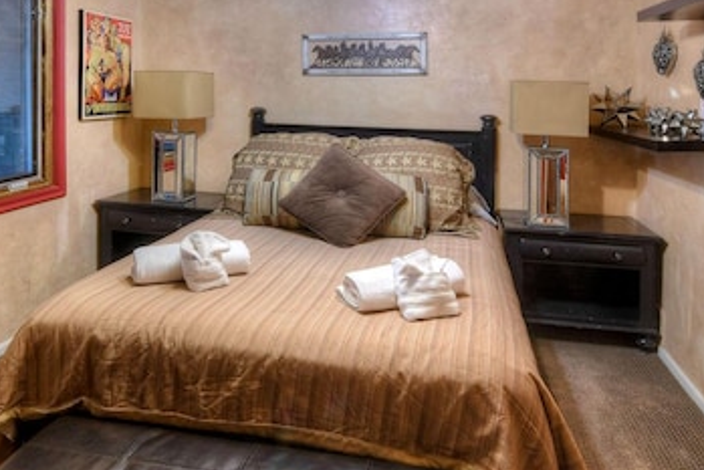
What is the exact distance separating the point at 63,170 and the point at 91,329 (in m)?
2.03

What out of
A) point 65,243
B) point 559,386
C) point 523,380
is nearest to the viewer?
point 523,380

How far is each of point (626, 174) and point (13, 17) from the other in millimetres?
3668

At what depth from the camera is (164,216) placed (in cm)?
393

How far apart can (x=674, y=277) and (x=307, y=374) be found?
2.37 metres

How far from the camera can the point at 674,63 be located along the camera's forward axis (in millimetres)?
3352

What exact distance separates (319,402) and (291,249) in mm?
1225

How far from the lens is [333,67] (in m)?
4.23

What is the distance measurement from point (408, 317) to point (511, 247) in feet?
5.74

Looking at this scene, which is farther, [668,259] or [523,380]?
[668,259]

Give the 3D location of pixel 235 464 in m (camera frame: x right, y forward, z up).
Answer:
(-0.31, 1.70, -0.61)

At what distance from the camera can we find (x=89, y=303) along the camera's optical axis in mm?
2129

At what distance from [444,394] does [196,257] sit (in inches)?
41.1

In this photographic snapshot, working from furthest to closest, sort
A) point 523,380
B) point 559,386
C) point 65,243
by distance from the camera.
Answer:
1. point 65,243
2. point 559,386
3. point 523,380

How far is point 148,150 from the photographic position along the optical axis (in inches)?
182

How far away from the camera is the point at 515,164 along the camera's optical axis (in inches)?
162

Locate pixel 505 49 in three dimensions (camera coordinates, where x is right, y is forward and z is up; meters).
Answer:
(0.95, 4.00, 1.16)

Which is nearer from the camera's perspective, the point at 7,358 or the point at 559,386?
the point at 7,358

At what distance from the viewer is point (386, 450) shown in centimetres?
180

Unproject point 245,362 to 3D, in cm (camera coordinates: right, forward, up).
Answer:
(-32, 189, -38)

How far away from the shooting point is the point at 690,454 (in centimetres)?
264

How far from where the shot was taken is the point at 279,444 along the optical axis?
1876 mm
